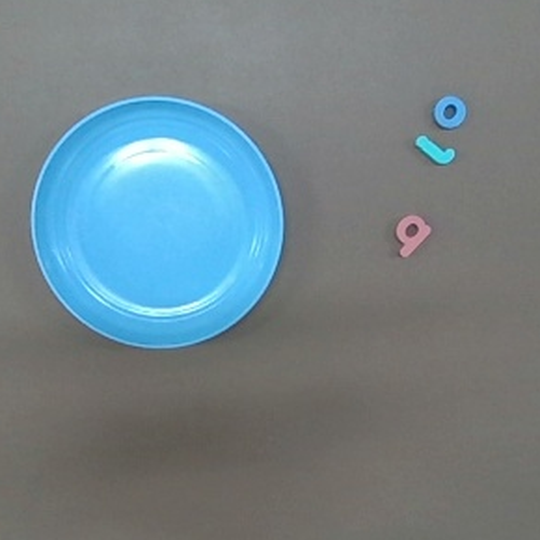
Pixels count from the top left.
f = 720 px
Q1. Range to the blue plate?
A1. approx. 58.4 centimetres

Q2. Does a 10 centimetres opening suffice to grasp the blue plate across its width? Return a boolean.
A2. false

